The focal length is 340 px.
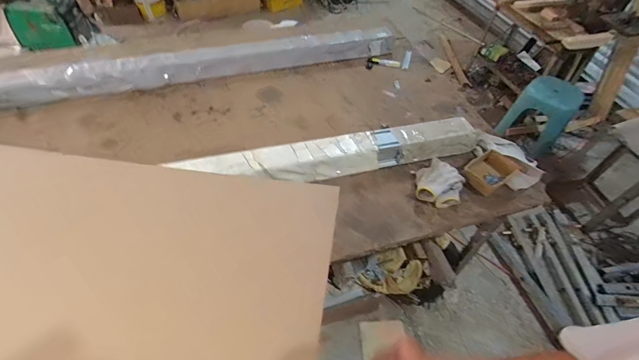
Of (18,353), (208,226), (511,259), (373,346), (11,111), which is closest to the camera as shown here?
(18,353)

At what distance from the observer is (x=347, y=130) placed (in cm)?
124.7

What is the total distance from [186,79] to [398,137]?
0.851 meters

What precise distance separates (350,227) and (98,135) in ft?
2.940

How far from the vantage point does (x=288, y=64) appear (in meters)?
1.429

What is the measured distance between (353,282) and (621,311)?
1336mm

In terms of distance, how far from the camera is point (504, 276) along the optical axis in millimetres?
1785

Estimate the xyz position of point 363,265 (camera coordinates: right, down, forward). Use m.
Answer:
(0.167, 0.327, 1.283)

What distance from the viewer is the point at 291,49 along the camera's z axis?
140.9 centimetres

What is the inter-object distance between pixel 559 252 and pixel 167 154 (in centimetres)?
201.8

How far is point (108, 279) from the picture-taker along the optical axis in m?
0.841

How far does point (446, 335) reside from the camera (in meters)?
1.583

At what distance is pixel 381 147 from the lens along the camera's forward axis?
1049mm

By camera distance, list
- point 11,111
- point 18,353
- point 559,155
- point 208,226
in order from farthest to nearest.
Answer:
point 559,155, point 11,111, point 208,226, point 18,353

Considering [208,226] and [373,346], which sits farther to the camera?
[373,346]

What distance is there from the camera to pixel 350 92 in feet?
4.426

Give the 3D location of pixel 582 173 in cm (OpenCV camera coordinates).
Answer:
(179.3, -4.7, 230.4)

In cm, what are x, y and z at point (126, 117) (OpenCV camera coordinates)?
(-68.8, -22.4, 120.1)

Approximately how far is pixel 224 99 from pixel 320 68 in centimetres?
44.0

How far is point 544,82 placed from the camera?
82.83 inches

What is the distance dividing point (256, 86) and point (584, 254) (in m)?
1.925

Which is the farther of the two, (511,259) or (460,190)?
(511,259)

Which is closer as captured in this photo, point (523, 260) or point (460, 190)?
point (460, 190)
